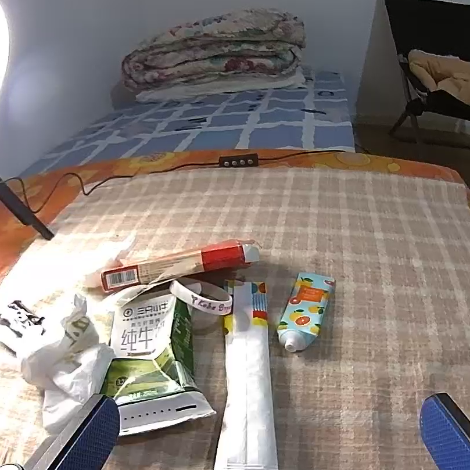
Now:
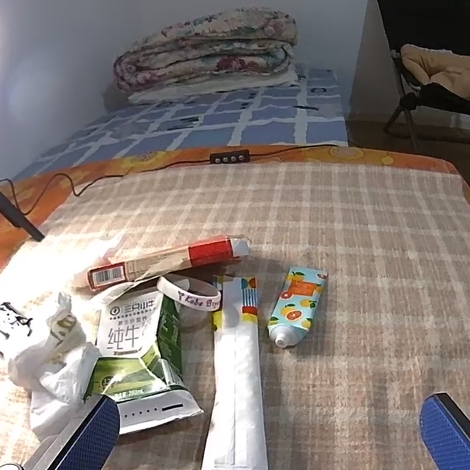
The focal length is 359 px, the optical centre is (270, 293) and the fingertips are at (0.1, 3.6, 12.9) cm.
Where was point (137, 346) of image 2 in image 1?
[151, 348]
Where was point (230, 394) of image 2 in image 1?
[242, 395]
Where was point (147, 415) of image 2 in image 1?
[161, 415]
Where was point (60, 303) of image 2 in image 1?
[76, 305]
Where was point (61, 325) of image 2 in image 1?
[76, 326]
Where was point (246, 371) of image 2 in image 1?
[257, 374]
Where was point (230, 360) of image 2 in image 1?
[241, 363]
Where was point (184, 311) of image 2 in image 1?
[196, 314]
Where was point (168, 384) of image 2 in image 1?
[182, 385]
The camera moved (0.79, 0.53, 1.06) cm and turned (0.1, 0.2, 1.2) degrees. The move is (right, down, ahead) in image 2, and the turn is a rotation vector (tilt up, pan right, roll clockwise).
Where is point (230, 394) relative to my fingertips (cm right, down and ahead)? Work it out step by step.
Match in image 1: (242, 395)
Lens distortion: too large to triangulate
Estimated depth ≈ 24.1 cm
Right of the camera ≈ -2.8 cm
Down from the camera ≈ 7.0 cm
Offset = (right, down, depth) - fingertips = (-2.8, 7.0, 24.1) - (0.1, 3.6, 12.9) = (-2.9, 3.4, 11.2) cm
Is that point where the fingertips would close? no
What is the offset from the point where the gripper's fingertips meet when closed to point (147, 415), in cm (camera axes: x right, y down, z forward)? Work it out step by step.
Match in image 1: (161, 415)
Lens distortion: too large to triangulate
Estimated depth ≈ 23.0 cm
Right of the camera ≈ -8.6 cm
Down from the camera ≈ 8.6 cm
Offset = (right, down, depth) - fingertips = (-8.6, 8.6, 23.0) - (0.1, 3.6, 12.9) = (-8.7, 5.0, 10.1) cm
Is that point where the fingertips would close? no
